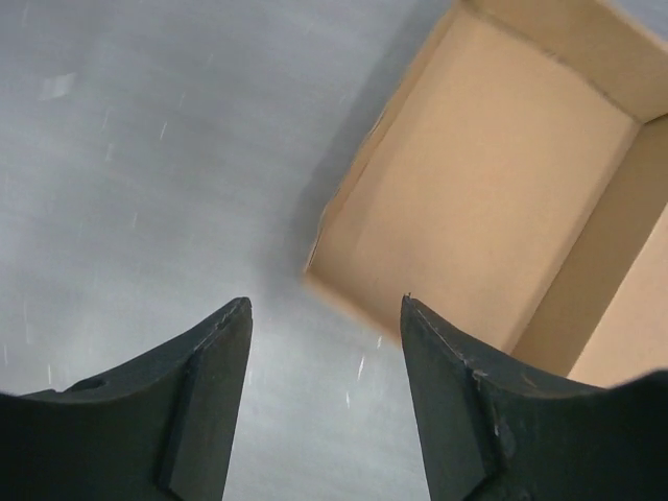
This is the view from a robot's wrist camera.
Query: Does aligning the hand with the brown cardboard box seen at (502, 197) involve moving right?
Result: Yes
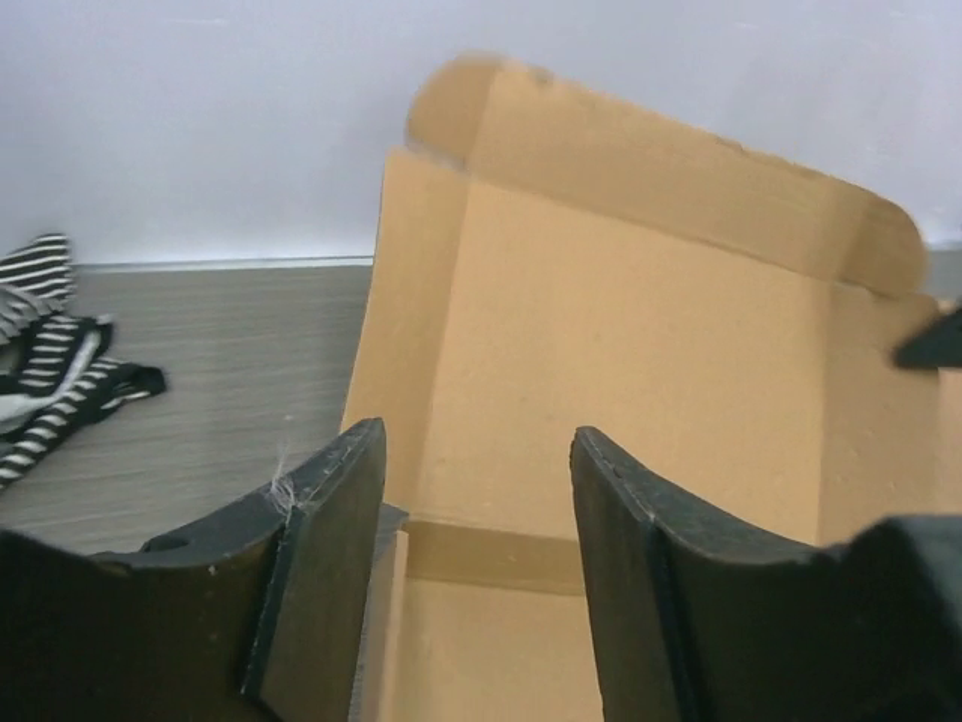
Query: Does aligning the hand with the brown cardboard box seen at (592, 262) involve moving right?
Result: Yes
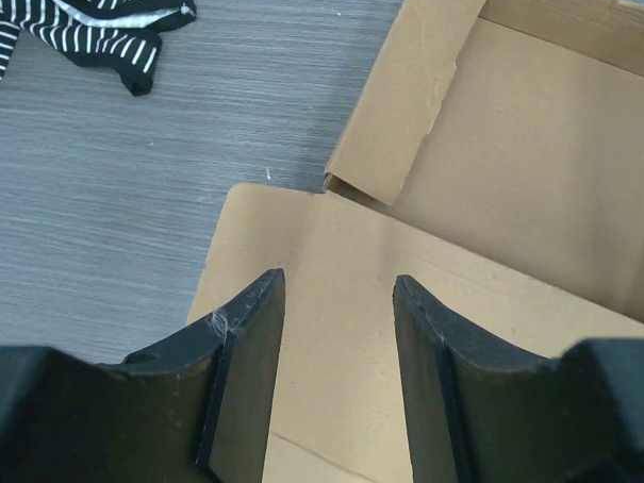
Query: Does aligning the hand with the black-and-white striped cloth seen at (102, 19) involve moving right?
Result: No
